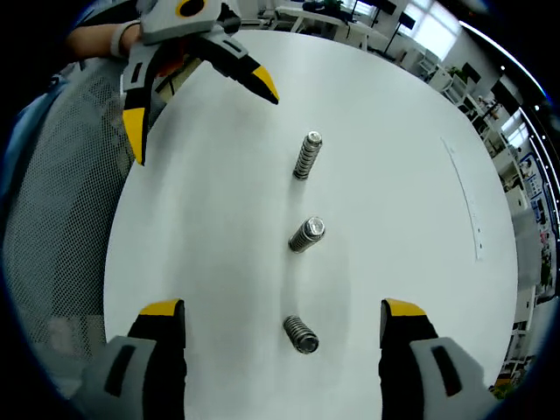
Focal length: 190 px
How far is the surface at x=228, y=265 to the silver metal pins near x=314, y=139? Tell me briefly.

About 5.2 inches.

How far is the surface at x=166, y=197 to the surface at x=212, y=330? Tell me briefly.

About 5.6 inches.

How far is the surface at x=295, y=87 to the surface at x=250, y=65? Tell me briefly.

About 5.1 inches.

How far is the surface at x=339, y=152 to the surface at x=266, y=276? Tell me briefly.

About 6.6 inches.

does the silver metal pins near x=314, y=139 sit further than 11 inches away from the lens
Return a boolean.

false

